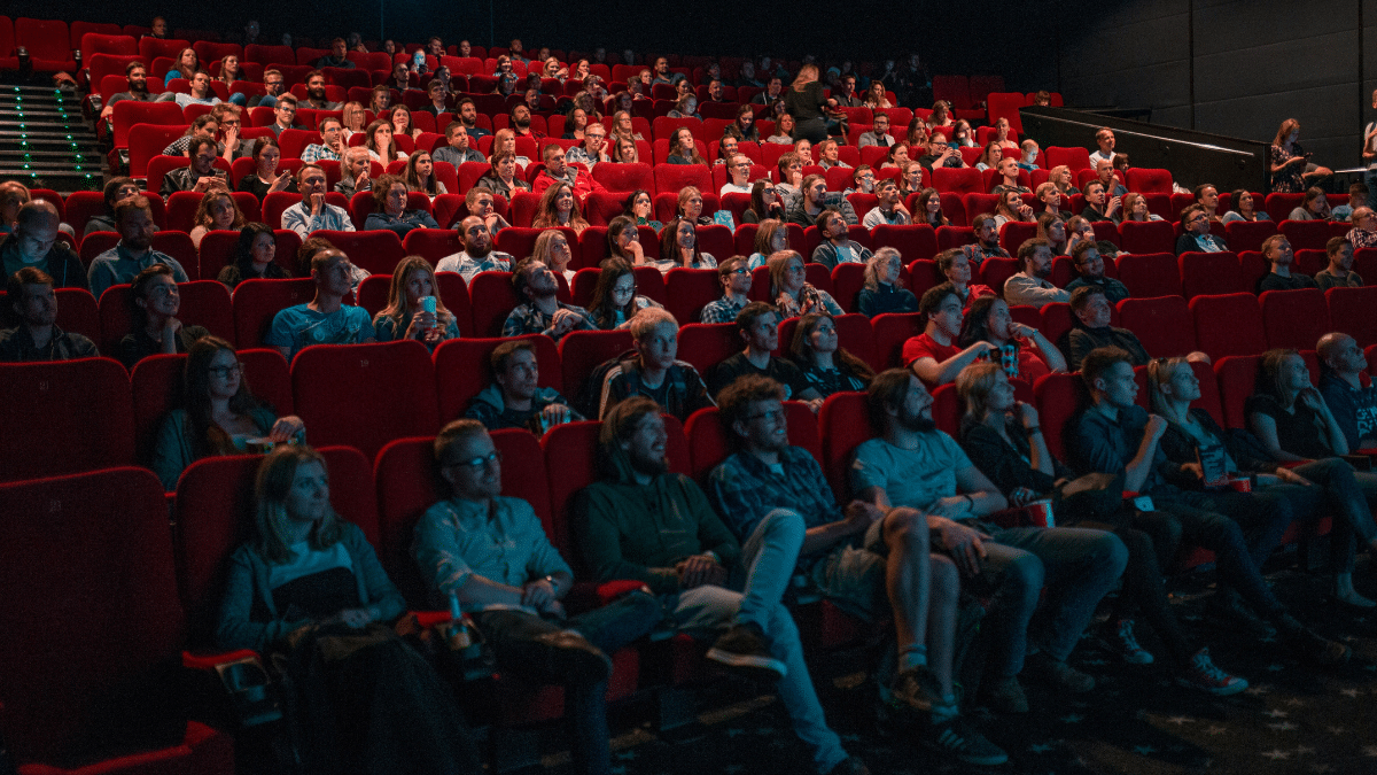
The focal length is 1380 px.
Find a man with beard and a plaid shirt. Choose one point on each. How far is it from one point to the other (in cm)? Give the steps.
Man with beard: at (852, 562), depth: about 399.9 cm
Plaid shirt: at (770, 491), depth: about 418.1 cm
Difference across the image: about 29.5 cm
Depth difference = 418.1 - 399.9 = 18.2 cm
Straight-line distance = sqrt(difference across the image^2 + depth difference^2) = sqrt(29.5^2 + 18.2^2) = 34.7 cm
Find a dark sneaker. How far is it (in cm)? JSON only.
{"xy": [964, 742], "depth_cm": 365.4}
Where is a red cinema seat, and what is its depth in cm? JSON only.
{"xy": [365, 393], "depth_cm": 461.5}
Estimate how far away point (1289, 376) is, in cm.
533.3
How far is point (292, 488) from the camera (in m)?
3.51
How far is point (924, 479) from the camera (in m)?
4.41
